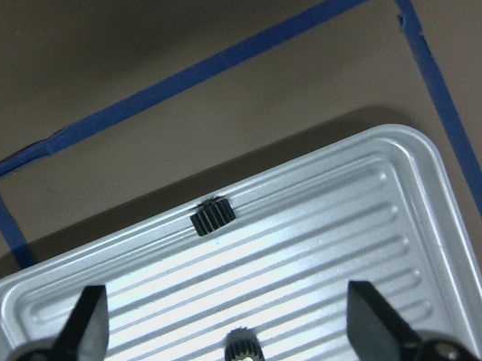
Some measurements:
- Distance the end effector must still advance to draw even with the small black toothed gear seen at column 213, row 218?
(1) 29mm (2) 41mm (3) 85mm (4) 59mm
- 4
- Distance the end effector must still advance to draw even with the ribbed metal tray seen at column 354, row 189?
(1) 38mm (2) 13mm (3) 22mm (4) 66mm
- 4
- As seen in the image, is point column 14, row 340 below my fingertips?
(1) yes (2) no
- 1
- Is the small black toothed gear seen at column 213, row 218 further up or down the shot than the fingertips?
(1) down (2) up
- 2
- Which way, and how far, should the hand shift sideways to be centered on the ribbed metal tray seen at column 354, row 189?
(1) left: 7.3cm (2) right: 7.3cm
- 2
